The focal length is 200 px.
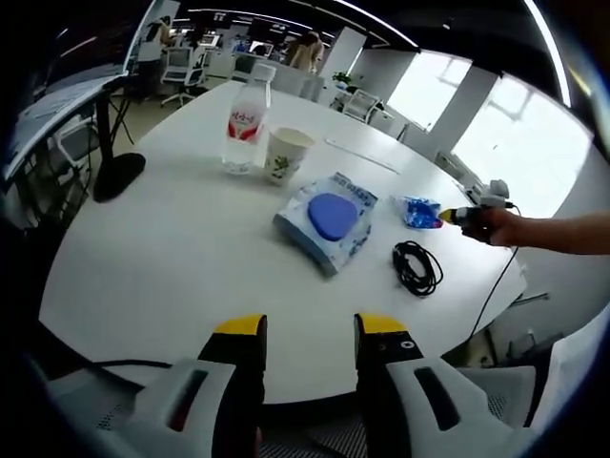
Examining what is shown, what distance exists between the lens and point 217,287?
0.18 metres

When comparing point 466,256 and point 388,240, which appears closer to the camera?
point 388,240

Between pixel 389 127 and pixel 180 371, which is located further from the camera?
pixel 389 127

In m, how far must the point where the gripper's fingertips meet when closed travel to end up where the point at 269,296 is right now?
0.08

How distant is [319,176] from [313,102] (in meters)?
0.82

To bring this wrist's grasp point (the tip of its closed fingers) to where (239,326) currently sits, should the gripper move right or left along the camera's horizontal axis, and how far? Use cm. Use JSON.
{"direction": "left", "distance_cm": 3.3}

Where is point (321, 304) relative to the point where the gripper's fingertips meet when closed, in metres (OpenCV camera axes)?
(0.014, 0.034, 0.087)

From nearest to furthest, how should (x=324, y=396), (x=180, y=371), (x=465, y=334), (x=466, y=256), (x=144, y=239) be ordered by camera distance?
(x=180, y=371)
(x=324, y=396)
(x=144, y=239)
(x=465, y=334)
(x=466, y=256)

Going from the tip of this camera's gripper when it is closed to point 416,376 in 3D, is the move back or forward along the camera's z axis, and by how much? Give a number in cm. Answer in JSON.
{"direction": "back", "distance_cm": 7.3}

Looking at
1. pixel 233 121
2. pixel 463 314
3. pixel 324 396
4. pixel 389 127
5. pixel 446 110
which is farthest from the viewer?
pixel 389 127

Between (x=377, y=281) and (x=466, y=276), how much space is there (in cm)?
33.0

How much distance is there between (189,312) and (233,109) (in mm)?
248

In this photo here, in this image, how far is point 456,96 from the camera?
6.899 feet

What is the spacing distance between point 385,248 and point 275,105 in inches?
26.06

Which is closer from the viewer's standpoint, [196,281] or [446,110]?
[196,281]

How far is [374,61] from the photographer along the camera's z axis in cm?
399.6

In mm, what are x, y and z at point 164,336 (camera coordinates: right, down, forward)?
(-128, 95, 122)

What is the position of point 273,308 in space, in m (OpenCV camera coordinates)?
(-0.038, 0.080, 0.187)

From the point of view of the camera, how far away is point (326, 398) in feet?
0.46

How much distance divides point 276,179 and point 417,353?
0.974ft

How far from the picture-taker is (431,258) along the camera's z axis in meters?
0.37

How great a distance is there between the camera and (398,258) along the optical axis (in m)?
0.30

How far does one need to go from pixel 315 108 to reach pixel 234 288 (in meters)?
0.93

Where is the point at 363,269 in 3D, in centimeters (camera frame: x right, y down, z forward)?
(7.4, 5.8, 27.2)

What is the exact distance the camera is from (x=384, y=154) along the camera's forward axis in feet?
2.44

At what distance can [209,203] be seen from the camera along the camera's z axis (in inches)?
9.48

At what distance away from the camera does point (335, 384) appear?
15.3 centimetres
